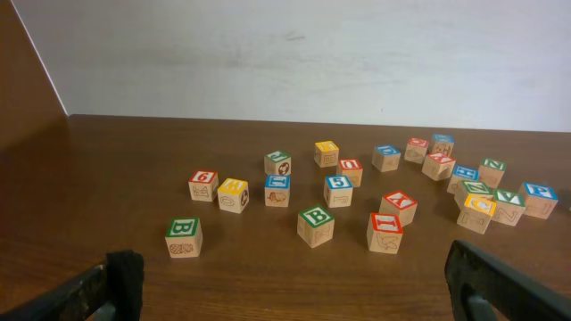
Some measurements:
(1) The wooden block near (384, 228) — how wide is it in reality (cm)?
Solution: 3.5
